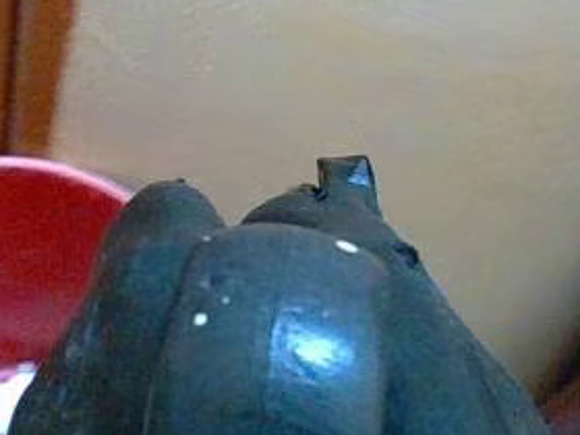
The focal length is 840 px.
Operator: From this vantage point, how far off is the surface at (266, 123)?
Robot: 61.2 centimetres, roughly.
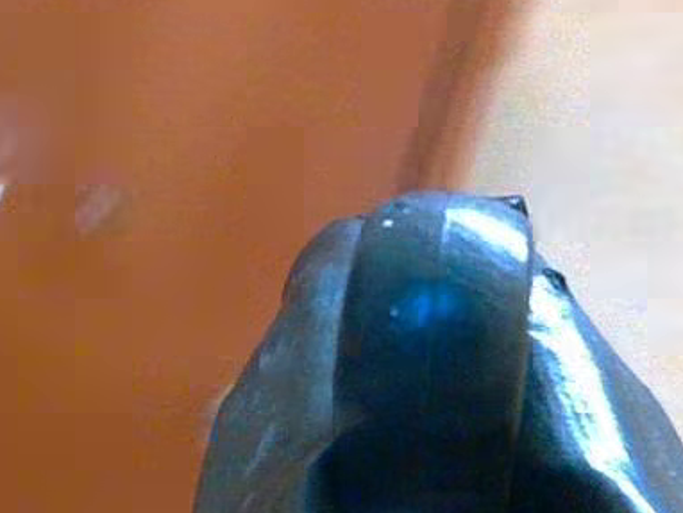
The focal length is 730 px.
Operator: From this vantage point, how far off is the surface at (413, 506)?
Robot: 5.9 centimetres, roughly.
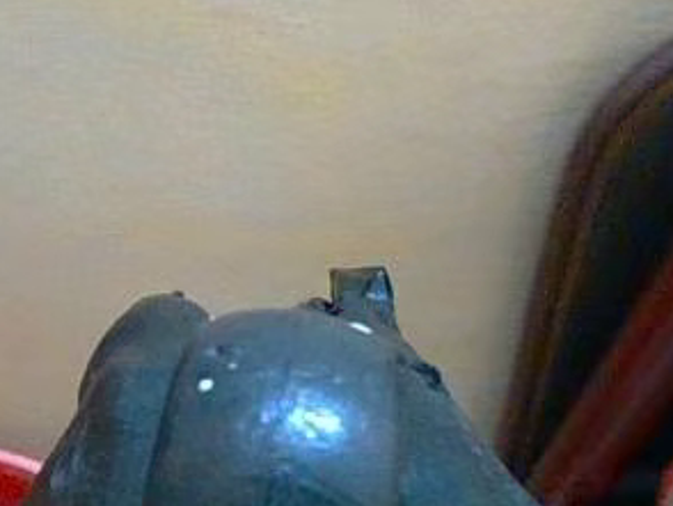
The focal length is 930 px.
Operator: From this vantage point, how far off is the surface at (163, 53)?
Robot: 51.9 centimetres, roughly.
